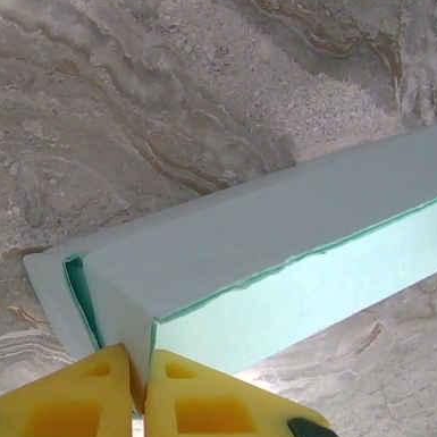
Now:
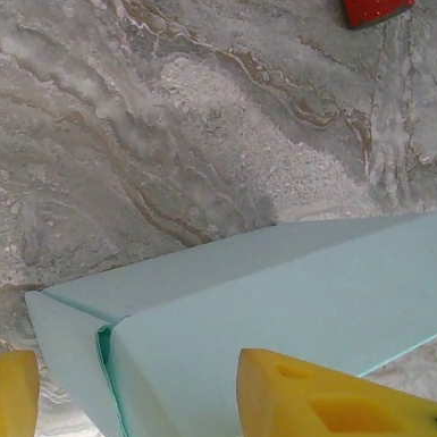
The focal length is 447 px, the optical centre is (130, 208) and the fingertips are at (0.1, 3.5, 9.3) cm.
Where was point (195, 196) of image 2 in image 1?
[208, 141]
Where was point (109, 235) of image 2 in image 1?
[117, 189]
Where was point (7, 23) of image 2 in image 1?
out of view
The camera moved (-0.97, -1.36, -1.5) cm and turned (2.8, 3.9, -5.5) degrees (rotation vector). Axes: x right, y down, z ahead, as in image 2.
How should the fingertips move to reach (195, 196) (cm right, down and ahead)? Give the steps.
Match in image 1: (208, 141)
Lens distortion: small
Corrected for the turn = (208, 141) rotated by (-2.8, -3.9, 5.5) degrees = (182, 170)
Shift in y = 170 - 196 = -26 px
Pixels from centre = 170 - 208 = -38 px
Depth = (focal length × move down - pixels from centre × move ahead) / shift = (447 × (-1.36) - (-38) × (-1.5)) / (-26) = (-607.92 - 57) / (-26) = -664.92 / (-26) = 25.6 cm
Right of the camera = (x - centre x) × depth / focal length = (195 - 130) × 25.6 / 447 = 3.7 cm
Down from the camera = (y - centre y) × depth / focal length = (196 - 208) × 25.6 / 447 = -0.7 cm
Offset = (right, down, depth) - fingertips = (3.7, -0.7, 25.6) - (0.1, 3.5, 9.3) = (3.6, -4.2, 16.3) cm
Would closing now pinch that exact spot? no
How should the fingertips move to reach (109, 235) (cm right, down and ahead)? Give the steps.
Match in image 1: (117, 189)
Lens distortion: small
Corrected for the turn = (117, 189) rotated by (-2.8, -3.9, 5.5) degrees = (87, 208)
Shift in y = 208 - 235 = -27 px
Pixels from centre = 208 - 208 = 0 px
Depth = (focal length × move down - pixels from centre × move ahead) / shift = (447 × (-1.36) - 0 × (-1.5)) / (-27) = (-607.92 - 0) / (-27) = -607.92 / (-27) = 22.5 cm
Right of the camera = (x - centre x) × depth / focal length = (109 - 130) × 22.5 / 447 = -1.1 cm
Down from the camera = (y - centre y) × depth / focal length = (235 - 208) × 22.5 / 447 = 1.4 cm
Offset = (right, down, depth) - fingertips = (-1.1, 1.4, 22.5) - (0.1, 3.5, 9.3) = (-1.2, -2.1, 13.2) cm
Would closing now pinch that exact spot? no
